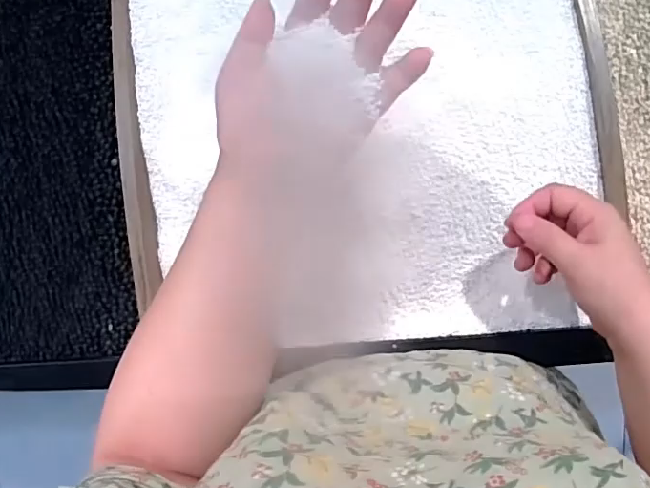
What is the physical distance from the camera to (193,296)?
0.35 m

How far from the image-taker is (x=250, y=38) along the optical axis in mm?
322

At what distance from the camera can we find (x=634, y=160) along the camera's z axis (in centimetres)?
47.6

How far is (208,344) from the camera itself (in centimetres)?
34.3

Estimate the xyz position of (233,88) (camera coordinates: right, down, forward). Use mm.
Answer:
(-52, -92, 333)

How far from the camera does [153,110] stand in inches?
19.71

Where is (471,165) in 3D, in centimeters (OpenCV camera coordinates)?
(11.4, -6.4, 45.0)

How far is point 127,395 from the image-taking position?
0.34m

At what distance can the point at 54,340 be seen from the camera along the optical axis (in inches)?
21.46

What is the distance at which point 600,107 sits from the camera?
0.43 metres

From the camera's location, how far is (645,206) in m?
0.47

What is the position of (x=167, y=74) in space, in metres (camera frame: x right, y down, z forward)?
(-0.138, -0.155, 0.502)
